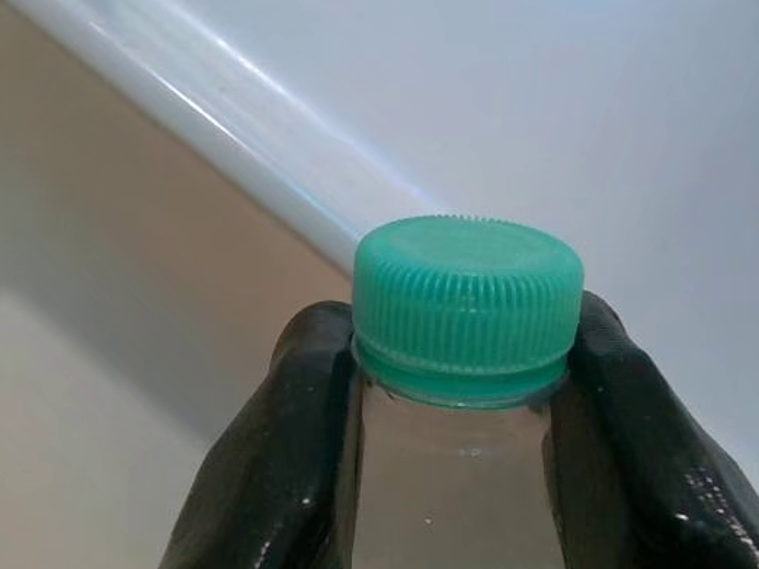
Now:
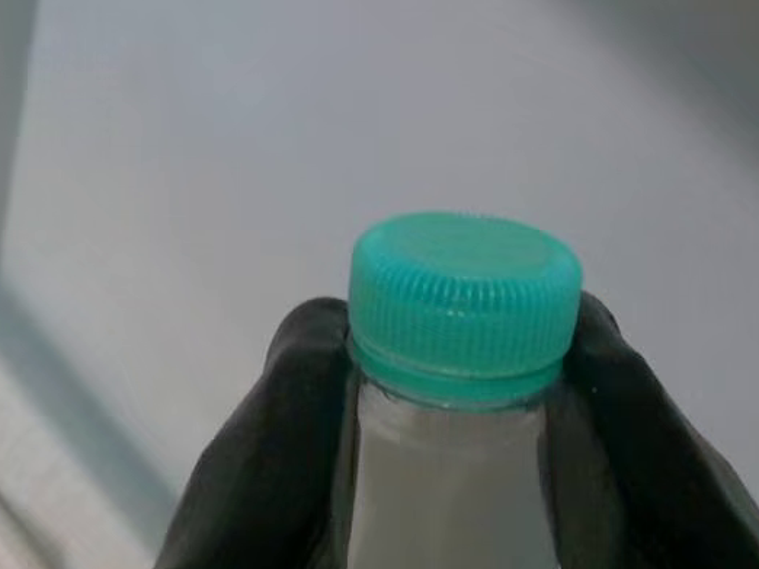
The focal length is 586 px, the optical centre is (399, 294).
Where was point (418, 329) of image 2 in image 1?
moved
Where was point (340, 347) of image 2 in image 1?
on the gripper
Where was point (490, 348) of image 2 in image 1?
moved
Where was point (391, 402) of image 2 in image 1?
moved
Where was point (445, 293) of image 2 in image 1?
moved
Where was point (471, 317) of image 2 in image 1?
moved
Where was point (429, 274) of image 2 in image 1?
moved
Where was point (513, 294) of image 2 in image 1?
moved
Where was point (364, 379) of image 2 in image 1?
moved
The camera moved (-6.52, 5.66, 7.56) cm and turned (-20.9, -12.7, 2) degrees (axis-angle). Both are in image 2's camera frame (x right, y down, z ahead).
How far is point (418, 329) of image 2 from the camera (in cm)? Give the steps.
In image 1: it moved, so can't triangulate
Estimated depth ≈ 6.9 cm
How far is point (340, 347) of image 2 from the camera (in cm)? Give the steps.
In image 1: it moves with the camera, so can't triangulate
Estimated depth ≈ 7.3 cm
